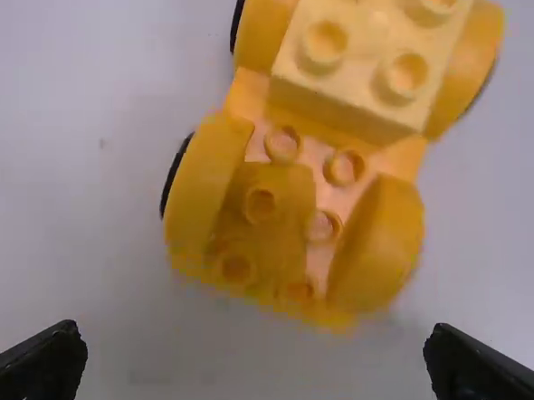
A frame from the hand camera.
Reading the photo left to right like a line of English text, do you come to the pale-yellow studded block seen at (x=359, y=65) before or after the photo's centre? After.
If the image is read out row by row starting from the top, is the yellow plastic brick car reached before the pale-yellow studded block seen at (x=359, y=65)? No.
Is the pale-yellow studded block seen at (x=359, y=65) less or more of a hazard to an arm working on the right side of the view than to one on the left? More.
